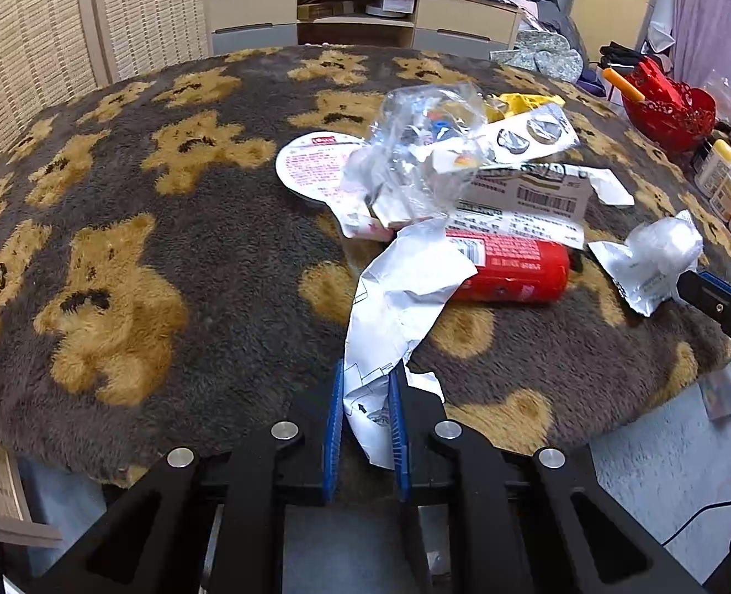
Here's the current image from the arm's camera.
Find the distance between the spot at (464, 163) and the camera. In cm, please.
From the lens, the spot at (464, 163) is about 15.8 cm away.
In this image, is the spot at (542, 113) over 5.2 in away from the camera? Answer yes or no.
yes
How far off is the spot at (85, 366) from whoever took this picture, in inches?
Measured from the camera, the spot at (85, 366) is 5.2 in away.
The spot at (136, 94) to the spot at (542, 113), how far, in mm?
Measured in 3D, the distance from the spot at (136, 94) to the spot at (542, 113) is 468 mm.
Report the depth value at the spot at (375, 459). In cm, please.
The distance between the lens and the spot at (375, 459) is 11.0 cm.
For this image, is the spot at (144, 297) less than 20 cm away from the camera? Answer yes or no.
yes
